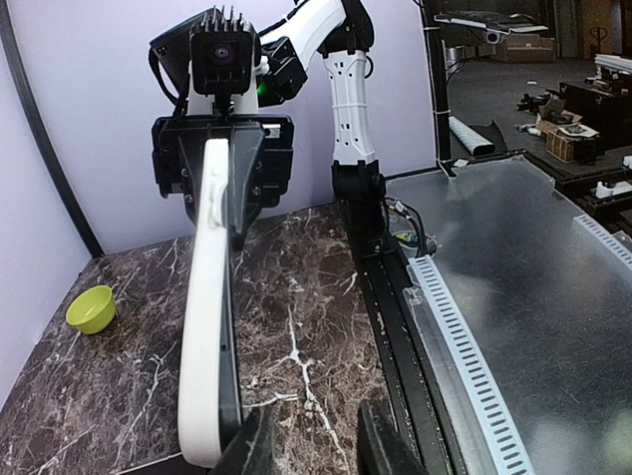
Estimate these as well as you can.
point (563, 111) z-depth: 271.0 centimetres
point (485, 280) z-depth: 48.4 centimetres
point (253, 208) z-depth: 22.6 centimetres
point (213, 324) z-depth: 10.2 centimetres
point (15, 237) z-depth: 58.4 centimetres
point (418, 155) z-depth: 82.3 centimetres
